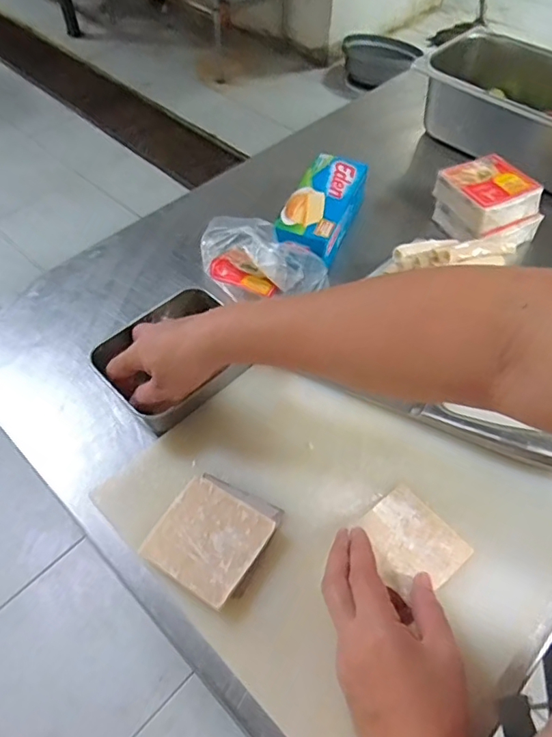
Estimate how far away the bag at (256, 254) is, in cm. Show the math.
Edges: (202, 265), (325, 266)
Real size ≈ 13.2 cm
Size in the image = sqrt((325 - 202)^2 + (266 - 265)^2) = 123 px
Focal length ≈ 540 px
Depth = focal length * real size / size in the image = 540 * 13.2 / 123 = 58.0 cm
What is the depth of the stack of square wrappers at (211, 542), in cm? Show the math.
Edges: (242, 492), (177, 583)
Real size ≈ 8.5 cm
Size in the image = sqrt((242 - 177)^2 + (583 - 492)^2) = 112 px
Depth = focal length * real size / size in the image = 540 * 8.5 / 112 = 41.0 cm
